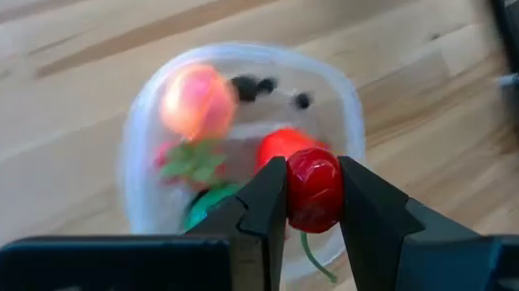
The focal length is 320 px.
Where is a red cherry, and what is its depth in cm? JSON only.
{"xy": [315, 173], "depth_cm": 9.3}
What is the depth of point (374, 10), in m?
0.313
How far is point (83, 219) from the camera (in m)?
0.229
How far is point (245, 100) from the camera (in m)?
0.261
